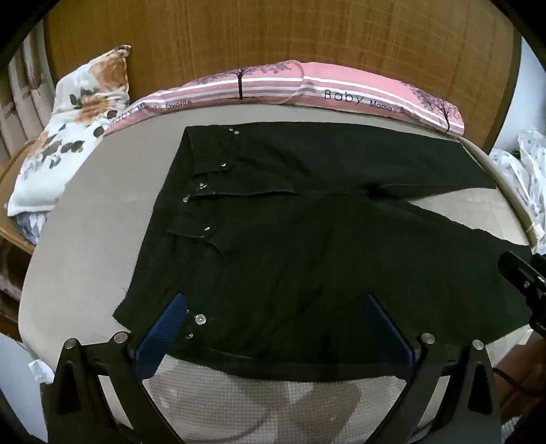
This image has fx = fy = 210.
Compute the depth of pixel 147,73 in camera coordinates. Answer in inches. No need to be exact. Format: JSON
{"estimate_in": 18}
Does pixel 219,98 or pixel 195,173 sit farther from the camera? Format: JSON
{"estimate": "pixel 219,98"}
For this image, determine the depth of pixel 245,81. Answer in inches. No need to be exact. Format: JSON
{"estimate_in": 15}
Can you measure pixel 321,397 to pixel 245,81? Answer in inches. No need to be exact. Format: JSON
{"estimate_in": 22}
